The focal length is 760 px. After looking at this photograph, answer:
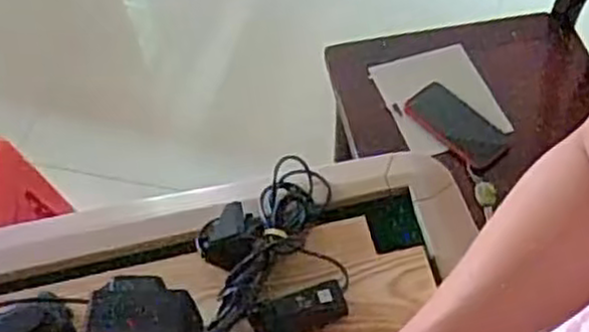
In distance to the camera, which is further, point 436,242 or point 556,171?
point 436,242

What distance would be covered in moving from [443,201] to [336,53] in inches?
22.74

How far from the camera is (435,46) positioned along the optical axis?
4.059 ft

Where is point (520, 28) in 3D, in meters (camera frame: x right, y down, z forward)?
(0.377, -0.229, 1.250)

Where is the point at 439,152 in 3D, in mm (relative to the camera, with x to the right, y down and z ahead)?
(218, -20, 1129)

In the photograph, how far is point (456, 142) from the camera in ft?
3.732

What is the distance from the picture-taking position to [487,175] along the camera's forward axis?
1.104 meters

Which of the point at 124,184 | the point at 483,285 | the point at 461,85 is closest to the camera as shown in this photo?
the point at 483,285

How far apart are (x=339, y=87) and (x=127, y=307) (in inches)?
26.52

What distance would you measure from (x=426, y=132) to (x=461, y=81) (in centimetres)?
11.4

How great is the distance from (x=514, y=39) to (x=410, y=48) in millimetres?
171

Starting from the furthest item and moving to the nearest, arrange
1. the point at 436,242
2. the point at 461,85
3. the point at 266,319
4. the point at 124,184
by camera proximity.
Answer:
the point at 124,184
the point at 461,85
the point at 436,242
the point at 266,319

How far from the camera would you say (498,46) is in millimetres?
1226

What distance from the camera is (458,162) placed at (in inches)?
43.78

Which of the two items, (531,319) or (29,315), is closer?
(531,319)

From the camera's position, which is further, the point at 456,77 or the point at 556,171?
the point at 456,77

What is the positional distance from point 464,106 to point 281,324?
0.662m

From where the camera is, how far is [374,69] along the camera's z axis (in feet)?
3.943

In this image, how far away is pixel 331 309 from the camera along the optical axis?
24.50 inches

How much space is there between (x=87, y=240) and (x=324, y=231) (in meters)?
0.217

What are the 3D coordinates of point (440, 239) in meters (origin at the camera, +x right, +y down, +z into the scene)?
(0.132, 0.067, 0.681)

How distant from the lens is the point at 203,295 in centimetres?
64.9

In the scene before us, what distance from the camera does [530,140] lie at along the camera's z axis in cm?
112.8
